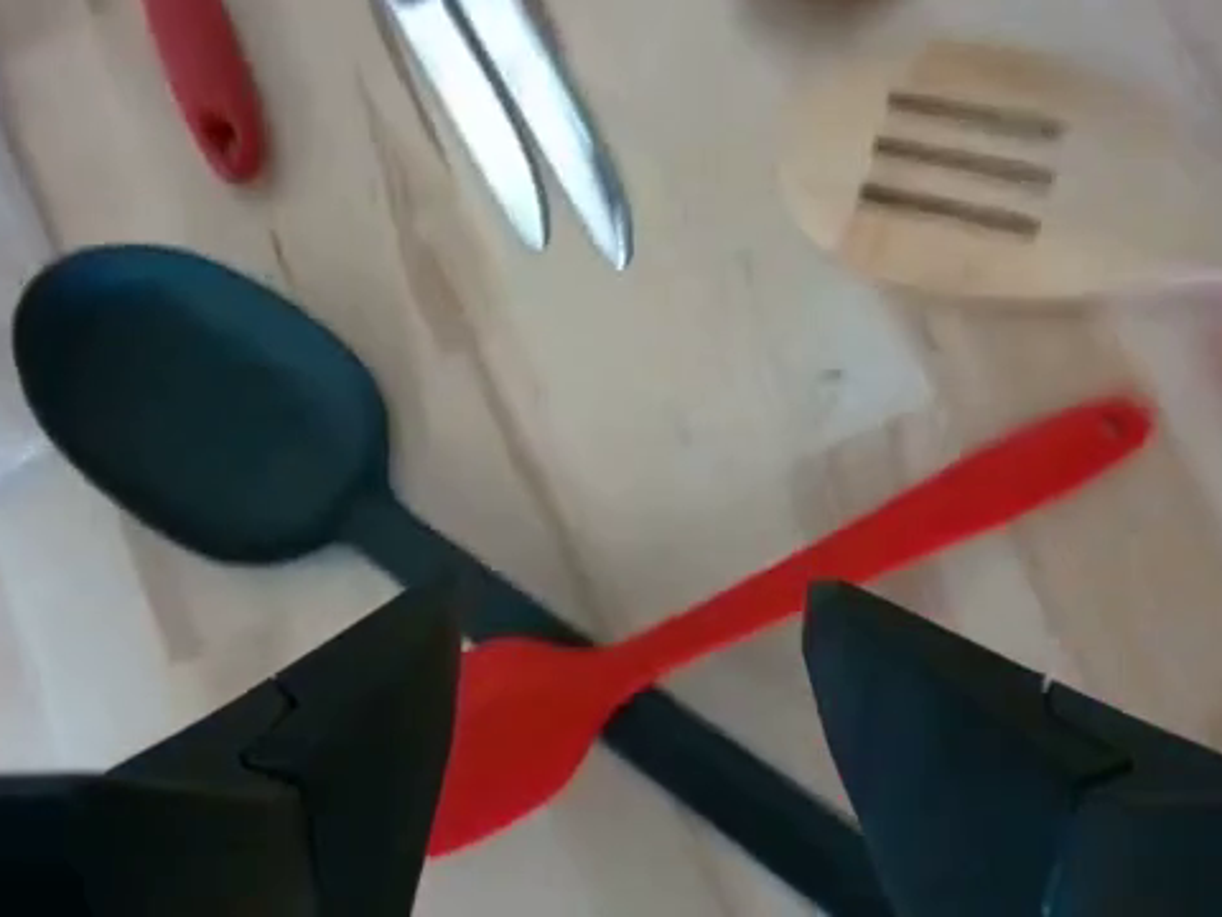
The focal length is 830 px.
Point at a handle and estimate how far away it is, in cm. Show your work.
Pixel: (210, 77)
Endpoints: (176, 97), (251, 72)
Span in the image = sqrt((251 - 176)^2 + (97 - 72)^2) = 79 px
Physical span ≈ 2.3 cm
Depth = focal length * physical span / span in the image = 830 * 2.3 / 79 = 24.2 cm
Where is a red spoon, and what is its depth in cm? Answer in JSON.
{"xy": [543, 691], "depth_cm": 18.3}
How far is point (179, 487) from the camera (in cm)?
22.2
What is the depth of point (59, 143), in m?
0.255
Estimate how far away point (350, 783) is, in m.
0.067
